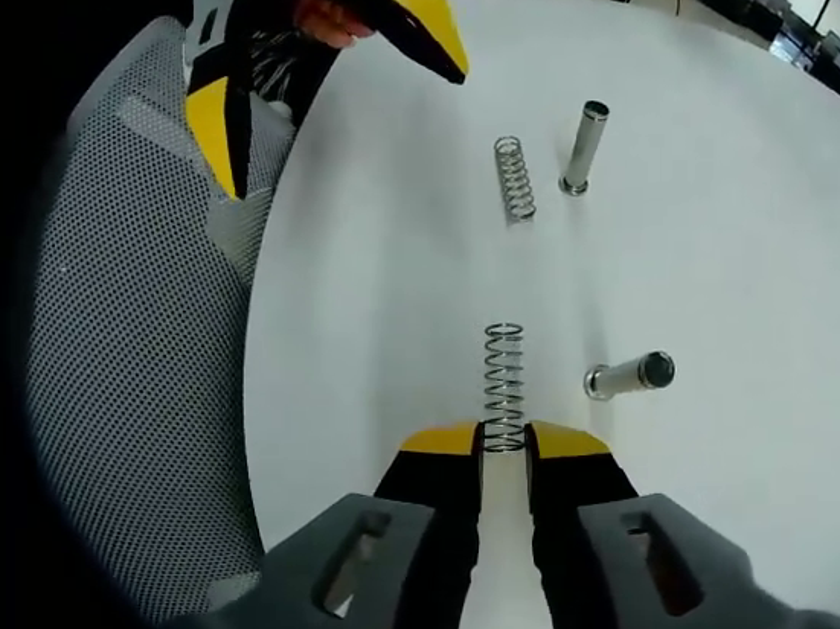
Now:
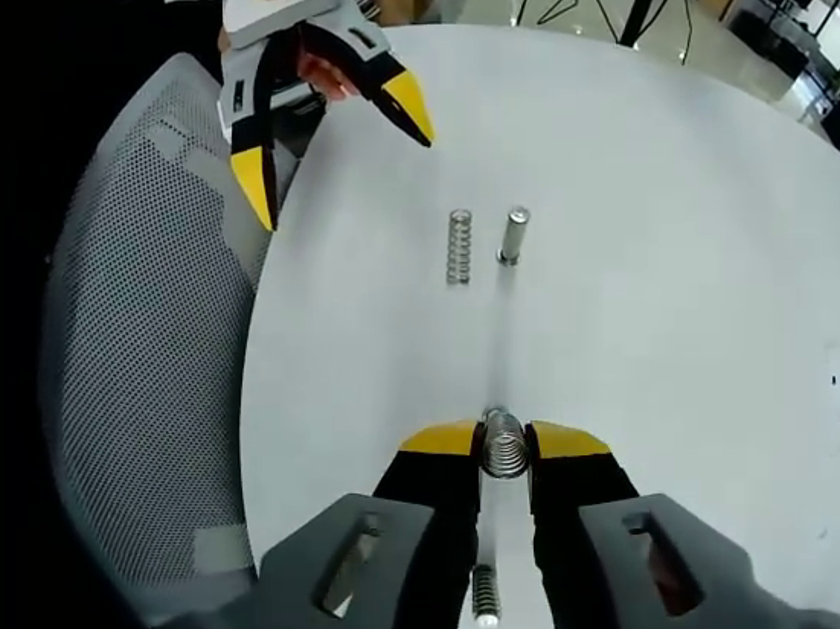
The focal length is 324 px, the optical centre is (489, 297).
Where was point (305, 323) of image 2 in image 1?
[320, 306]
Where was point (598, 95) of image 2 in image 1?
[608, 42]
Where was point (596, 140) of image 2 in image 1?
[622, 80]
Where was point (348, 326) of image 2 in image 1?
[379, 300]
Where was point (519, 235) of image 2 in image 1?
[589, 153]
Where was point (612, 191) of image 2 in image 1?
[654, 124]
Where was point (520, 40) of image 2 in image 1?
[514, 3]
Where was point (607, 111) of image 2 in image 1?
[623, 56]
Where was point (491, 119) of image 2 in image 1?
[508, 66]
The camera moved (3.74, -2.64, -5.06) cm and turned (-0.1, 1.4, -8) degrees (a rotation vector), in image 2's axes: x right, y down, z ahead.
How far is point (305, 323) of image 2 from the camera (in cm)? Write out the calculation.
In image 1: (320, 306)
Lens distortion: too large to triangulate
Depth ≈ 20.0 cm
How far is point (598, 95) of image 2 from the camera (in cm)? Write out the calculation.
In image 1: (608, 42)
Lens distortion: too large to triangulate
Depth ≈ 31.7 cm
